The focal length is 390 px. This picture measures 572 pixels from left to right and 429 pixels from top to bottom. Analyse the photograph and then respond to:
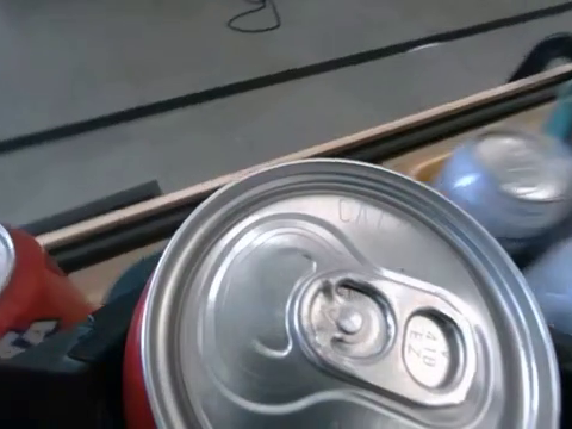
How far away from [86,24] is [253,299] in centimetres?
242.3

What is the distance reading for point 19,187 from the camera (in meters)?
1.37

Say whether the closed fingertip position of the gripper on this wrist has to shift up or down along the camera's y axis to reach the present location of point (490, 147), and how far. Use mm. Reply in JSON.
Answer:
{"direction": "up", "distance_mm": 61}

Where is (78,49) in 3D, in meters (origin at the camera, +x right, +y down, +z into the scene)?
(-1.039, -0.824, 1.858)

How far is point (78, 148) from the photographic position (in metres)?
1.50

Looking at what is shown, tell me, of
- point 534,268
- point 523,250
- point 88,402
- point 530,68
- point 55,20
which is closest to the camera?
point 88,402

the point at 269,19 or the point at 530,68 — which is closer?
the point at 530,68

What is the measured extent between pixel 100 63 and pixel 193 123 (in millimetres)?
636

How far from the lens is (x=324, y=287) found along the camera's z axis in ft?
0.21

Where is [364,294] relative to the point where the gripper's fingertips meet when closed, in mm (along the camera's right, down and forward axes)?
(10, -7, -45)

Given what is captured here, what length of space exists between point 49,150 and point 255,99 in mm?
886

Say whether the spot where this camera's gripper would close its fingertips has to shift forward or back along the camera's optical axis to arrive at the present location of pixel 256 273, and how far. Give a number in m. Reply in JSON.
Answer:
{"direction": "back", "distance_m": 0.044}

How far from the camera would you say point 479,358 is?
6.3 cm

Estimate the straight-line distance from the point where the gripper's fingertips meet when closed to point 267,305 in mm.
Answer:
48

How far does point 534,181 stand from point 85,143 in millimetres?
1631

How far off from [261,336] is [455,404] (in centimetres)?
3.0

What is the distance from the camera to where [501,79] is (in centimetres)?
195.4

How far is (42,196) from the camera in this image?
1.36 m

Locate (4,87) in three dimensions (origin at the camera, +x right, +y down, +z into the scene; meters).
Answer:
(-1.286, -0.580, 1.672)

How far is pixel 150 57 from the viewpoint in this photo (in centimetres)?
185.8

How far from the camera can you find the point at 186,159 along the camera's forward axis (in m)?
1.51

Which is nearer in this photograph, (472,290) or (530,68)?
(472,290)

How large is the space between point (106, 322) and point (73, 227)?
0.28m

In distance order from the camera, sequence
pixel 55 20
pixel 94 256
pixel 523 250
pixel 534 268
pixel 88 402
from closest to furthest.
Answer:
pixel 88 402 < pixel 534 268 < pixel 523 250 < pixel 94 256 < pixel 55 20

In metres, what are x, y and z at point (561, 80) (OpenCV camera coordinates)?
(0.322, -0.157, 0.470)

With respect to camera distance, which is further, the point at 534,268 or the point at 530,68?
the point at 530,68

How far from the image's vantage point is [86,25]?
6.492 feet
